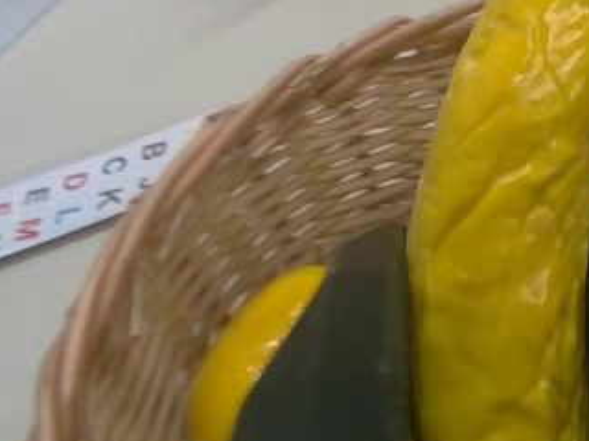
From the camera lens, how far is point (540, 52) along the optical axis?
2.81 inches

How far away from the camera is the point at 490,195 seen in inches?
2.83

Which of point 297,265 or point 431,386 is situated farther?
point 297,265

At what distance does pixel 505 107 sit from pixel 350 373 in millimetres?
32

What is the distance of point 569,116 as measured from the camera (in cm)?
7.1

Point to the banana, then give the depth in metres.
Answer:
(536,210), 0.071 metres

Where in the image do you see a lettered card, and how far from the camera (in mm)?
[43, 210], 446 mm

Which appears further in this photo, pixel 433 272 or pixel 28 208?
pixel 28 208

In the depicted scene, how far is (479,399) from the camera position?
72 millimetres

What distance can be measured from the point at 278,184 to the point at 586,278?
0.609ft

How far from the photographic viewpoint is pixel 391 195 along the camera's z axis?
268mm

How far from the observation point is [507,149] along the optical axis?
0.235 ft

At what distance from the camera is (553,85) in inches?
2.79

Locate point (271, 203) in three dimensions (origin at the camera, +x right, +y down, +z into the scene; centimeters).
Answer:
(-0.8, -0.6, 26.3)

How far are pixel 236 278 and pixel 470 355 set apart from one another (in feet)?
0.626

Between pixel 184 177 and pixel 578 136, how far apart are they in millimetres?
184

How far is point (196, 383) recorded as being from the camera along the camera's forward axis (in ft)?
0.744

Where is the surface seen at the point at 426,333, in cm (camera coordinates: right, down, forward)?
(1.4, 1.2, 7.5)
